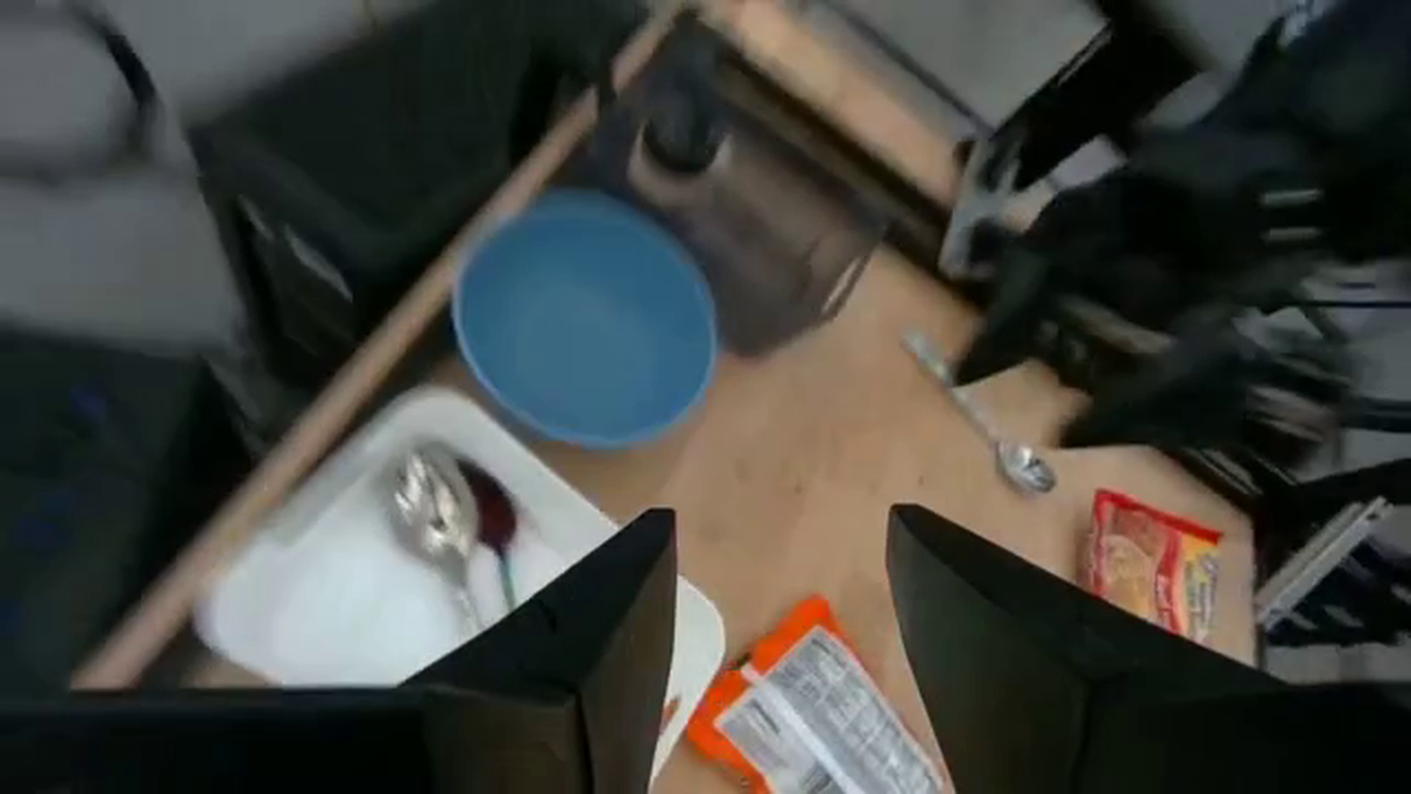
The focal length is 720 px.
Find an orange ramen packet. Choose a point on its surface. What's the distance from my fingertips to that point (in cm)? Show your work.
Where the fingertips would meet: pixel (777, 529), depth: about 11.0 cm
Orange ramen packet: pixel (1149, 572), depth: about 56.3 cm
Ahead = object depth - fingertip depth = 56.3 - 11.0 = 45.3 cm
Right of the fingertips: about 33.8 cm
Down from the fingertips: about 11.4 cm
Straight-line distance = sqrt(ahead^2 + right^2 + down^2) = sqrt(45.3^2 + 33.8^2 + 11.4^2) = 57.7 cm
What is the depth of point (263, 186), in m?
0.694
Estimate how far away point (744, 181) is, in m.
0.574
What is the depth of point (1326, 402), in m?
0.269
